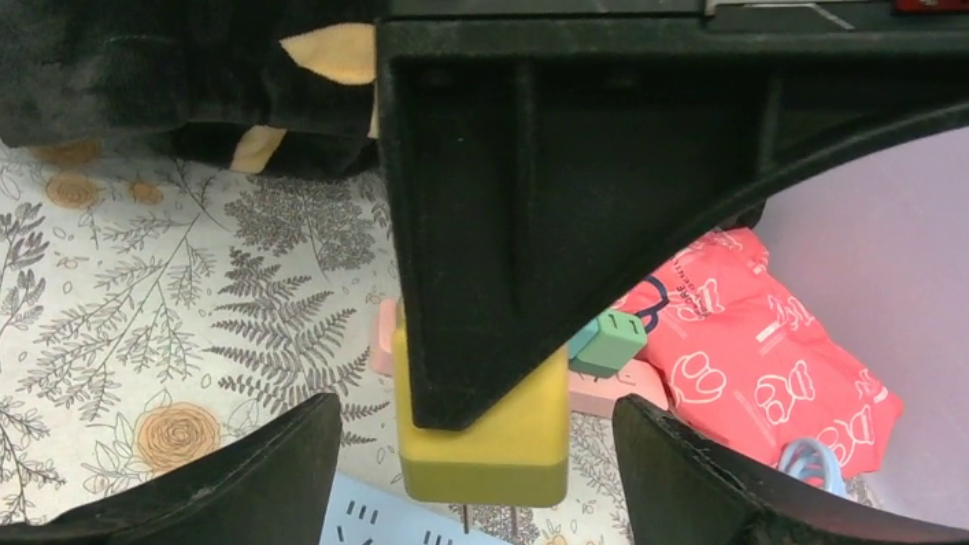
With 0.27 m more along my pointing direction, would I still be short of the flowered table cover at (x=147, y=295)? Return a boolean.
Answer:
false
remaining gripper advance to the pink power strip? Use meters.
Answer:
roughly 0.16 m
If the gripper were to line up with the pink power strip, would it shift left or right?
Answer:
right
Looking at the image, is the flowered table cover situated on the gripper's left or right?
Answer:
left
Say whether the yellow plug is less than 0.032 m from the pincer tips. Return a boolean.
Answer:
true
